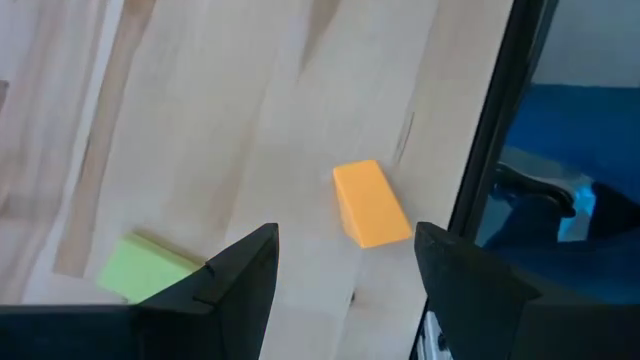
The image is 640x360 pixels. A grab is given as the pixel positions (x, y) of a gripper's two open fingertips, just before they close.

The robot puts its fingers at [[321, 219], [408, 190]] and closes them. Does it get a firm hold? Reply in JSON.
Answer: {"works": true}

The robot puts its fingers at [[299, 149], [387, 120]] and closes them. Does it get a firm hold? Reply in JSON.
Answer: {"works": false, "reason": "misses"}

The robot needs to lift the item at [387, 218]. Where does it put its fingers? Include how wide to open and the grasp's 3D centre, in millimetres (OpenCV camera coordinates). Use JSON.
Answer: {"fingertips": [[324, 207], [403, 187]], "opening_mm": 52, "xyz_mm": [26, 9, 202]}

